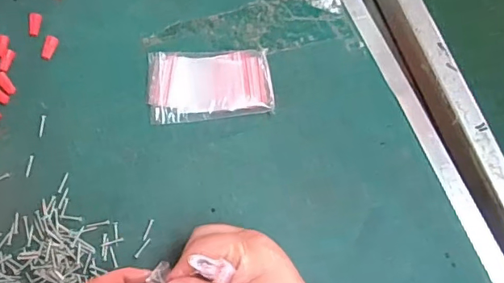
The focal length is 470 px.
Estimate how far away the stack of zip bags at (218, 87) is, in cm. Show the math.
Edge pixels: (147, 90), (271, 78)
True size ≈ 12.0 cm
Size in pixels = √((271 - 147)² + (90 - 78)²) = 125 px
Distance = focal length · true size / size in pixels = 470 · 12.0 / 125 = 45.1 cm
